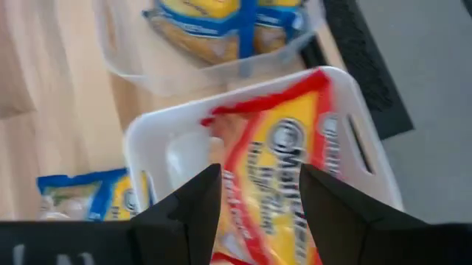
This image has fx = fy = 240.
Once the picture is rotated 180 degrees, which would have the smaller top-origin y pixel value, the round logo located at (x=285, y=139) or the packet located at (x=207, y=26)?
the round logo
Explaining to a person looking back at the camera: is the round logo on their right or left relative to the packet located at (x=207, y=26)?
left
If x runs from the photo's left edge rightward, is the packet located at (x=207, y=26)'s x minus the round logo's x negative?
yes
